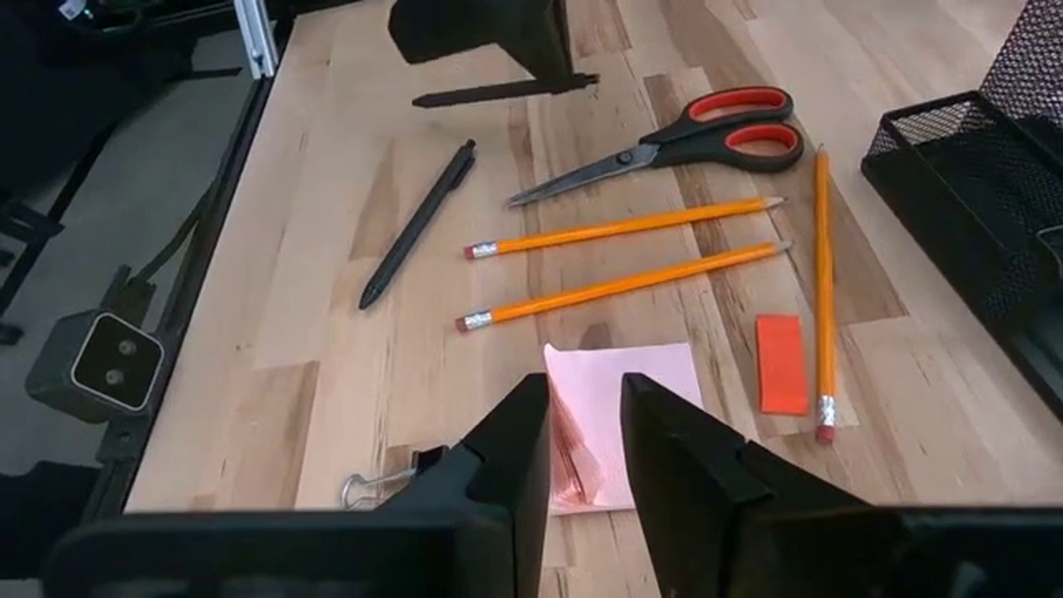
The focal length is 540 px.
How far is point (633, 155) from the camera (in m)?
0.344
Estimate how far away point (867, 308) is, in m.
0.266
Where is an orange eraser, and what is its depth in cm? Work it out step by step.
Position in the image: (781, 349)
Opposite edges: (760, 366), (803, 363)
Span in the image = sqrt((803 - 760)^2 + (366 - 363)^2) = 43 px
Actual span ≈ 2.0 cm
Distance = focal length * actual span / span in the image = 540 * 2.0 / 43 = 25.1 cm
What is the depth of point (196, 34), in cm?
57.3
